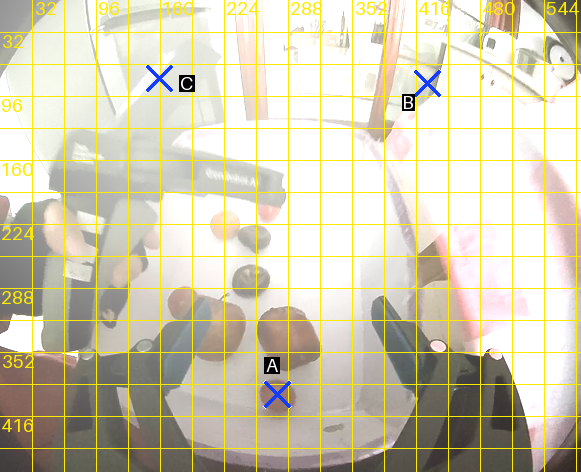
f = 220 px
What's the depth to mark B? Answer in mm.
935 millimeters.
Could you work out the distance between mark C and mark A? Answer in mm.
251 millimeters.
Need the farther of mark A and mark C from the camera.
Mark A.
